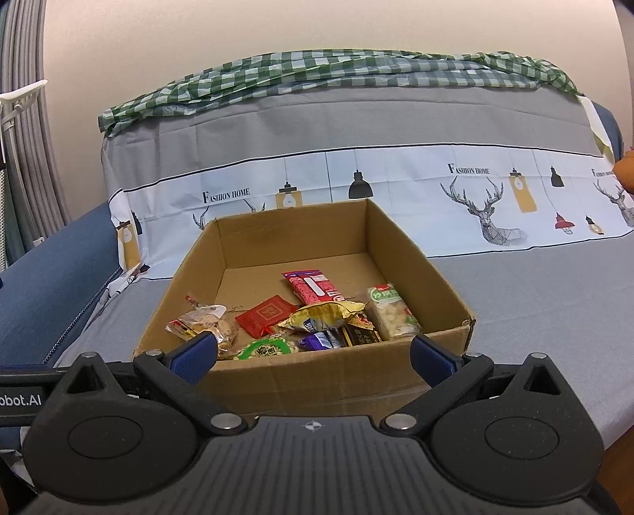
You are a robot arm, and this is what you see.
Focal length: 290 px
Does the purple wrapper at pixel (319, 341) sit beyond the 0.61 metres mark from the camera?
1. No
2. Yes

1

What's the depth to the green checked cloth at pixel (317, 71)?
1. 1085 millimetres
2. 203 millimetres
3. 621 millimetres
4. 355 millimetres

3

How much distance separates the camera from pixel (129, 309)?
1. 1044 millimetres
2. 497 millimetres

2

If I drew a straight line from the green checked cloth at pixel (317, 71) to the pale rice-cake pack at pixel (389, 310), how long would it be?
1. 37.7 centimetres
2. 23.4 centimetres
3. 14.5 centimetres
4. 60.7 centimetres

4

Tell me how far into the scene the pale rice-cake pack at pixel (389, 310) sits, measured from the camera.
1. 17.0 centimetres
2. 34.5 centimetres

2

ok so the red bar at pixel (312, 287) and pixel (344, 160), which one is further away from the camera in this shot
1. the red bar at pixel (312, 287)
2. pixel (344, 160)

2

